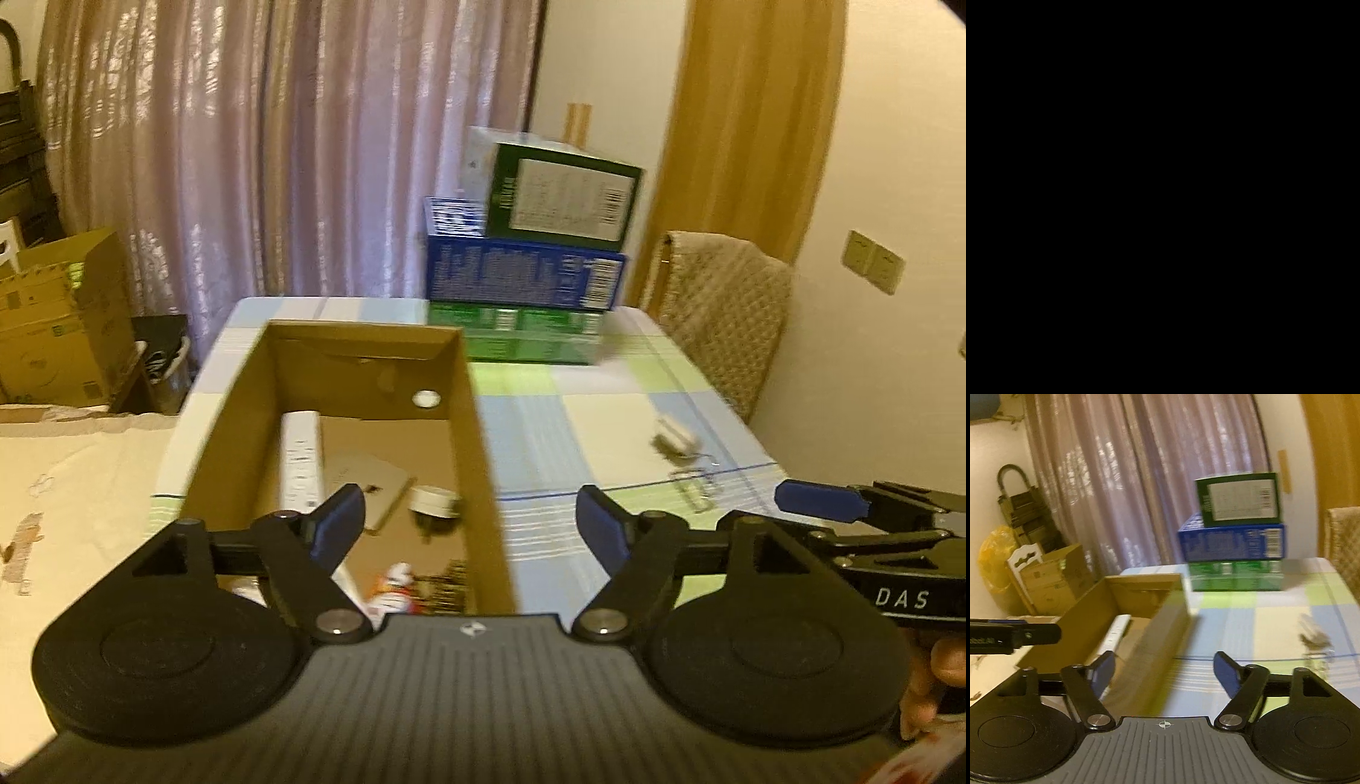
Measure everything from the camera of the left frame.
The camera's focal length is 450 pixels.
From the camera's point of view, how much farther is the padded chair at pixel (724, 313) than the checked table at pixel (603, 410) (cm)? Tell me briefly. Close to 27.5 centimetres.
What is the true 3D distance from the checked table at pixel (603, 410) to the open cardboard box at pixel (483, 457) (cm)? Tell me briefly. approx 32.2 centimetres
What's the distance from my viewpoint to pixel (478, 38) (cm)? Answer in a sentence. The camera is 116.2 centimetres from pixel (478, 38).
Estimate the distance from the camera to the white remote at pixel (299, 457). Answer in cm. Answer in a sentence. Its depth is about 43.9 centimetres.
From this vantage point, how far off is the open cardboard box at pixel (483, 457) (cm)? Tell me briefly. Estimated at 33.4 centimetres.
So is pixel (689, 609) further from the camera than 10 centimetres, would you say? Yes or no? No.
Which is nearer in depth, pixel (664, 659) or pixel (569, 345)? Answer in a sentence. The closer one is pixel (664, 659).
